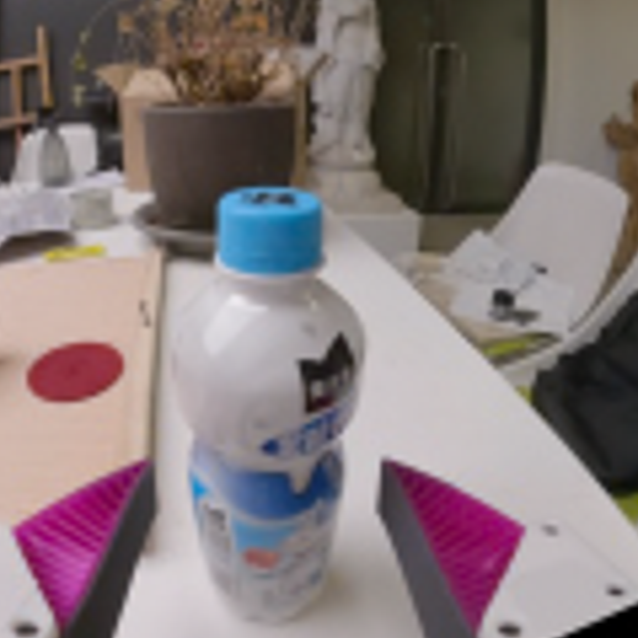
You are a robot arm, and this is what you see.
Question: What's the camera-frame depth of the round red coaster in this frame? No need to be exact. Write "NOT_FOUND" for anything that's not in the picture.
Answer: About 37cm from the camera.

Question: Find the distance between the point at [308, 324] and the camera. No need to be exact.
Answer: Its depth is about 13cm.

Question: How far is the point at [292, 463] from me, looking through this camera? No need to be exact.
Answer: Somewhere near 15cm.

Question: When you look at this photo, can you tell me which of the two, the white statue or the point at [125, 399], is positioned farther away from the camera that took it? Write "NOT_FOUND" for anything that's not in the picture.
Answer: That's the white statue.

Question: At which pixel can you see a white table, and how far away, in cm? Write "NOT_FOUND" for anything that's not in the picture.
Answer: [474, 420], 36cm

